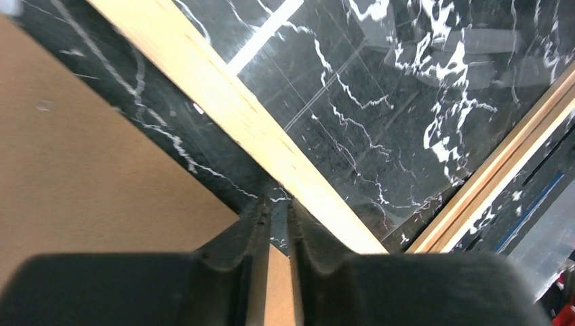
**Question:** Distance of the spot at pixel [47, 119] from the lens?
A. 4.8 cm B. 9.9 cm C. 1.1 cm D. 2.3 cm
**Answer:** B.

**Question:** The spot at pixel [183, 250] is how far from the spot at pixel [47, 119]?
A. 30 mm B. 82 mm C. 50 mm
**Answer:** B.

